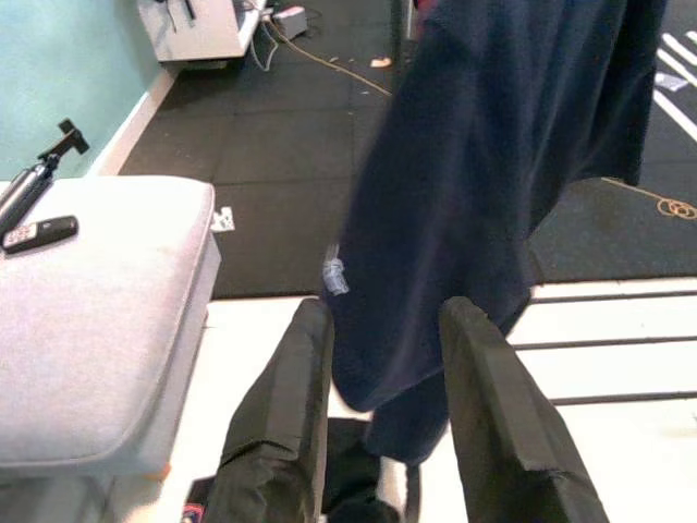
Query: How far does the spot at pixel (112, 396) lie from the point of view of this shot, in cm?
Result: 52.2 centimeters
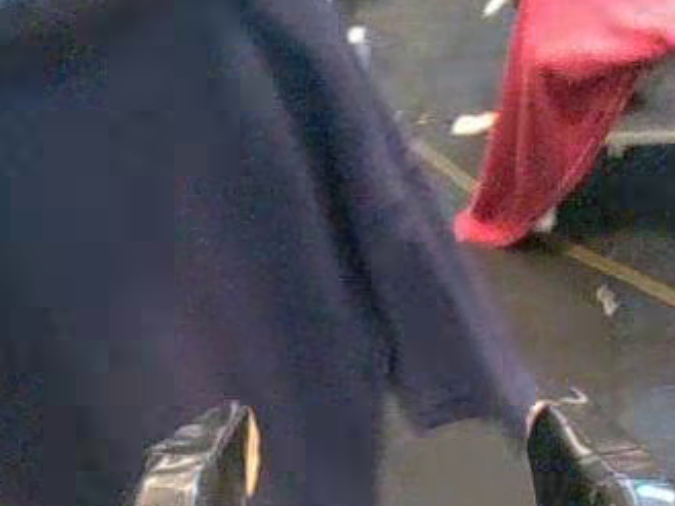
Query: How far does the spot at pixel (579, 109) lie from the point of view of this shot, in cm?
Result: 120.9 centimeters
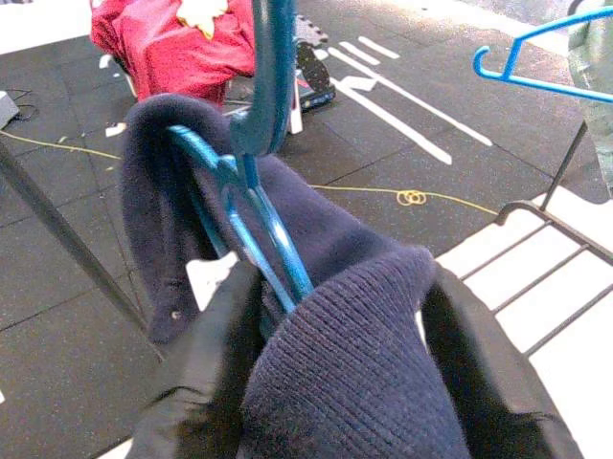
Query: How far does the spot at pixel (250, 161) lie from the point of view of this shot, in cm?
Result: 10.7 centimeters
